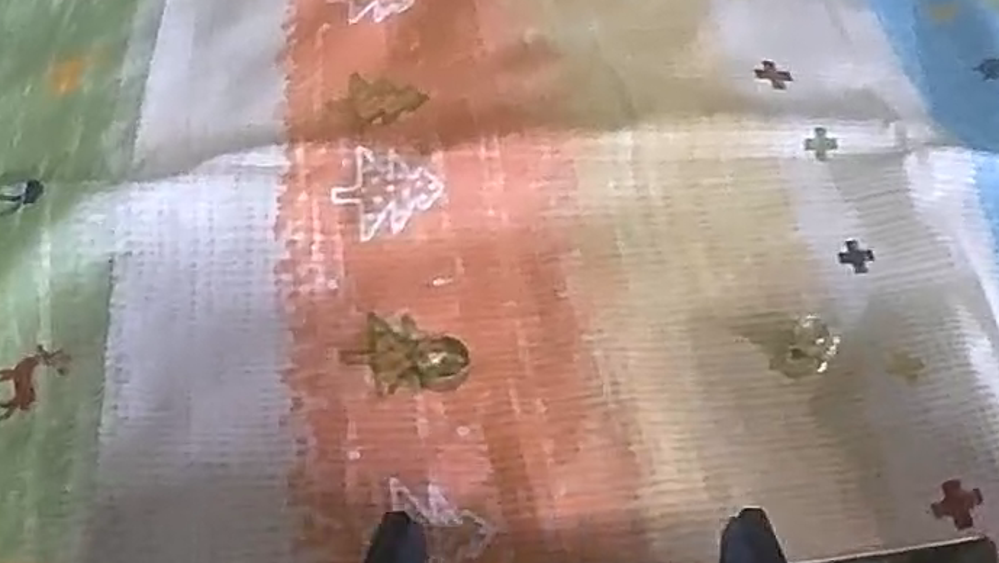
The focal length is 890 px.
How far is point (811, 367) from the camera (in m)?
0.33
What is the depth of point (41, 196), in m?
0.29
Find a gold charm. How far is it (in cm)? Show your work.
Location: (406, 362)
Endpoints: (364, 340), (457, 383)
Apparent size = √((457 − 364)² + (383 − 340)²) = 102 px
Real size ≈ 3.6 cm
Depth = focal length × real size ÷ apparent size = 890 × 3.6 ÷ 102 = 31.4 cm
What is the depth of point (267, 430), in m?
0.28
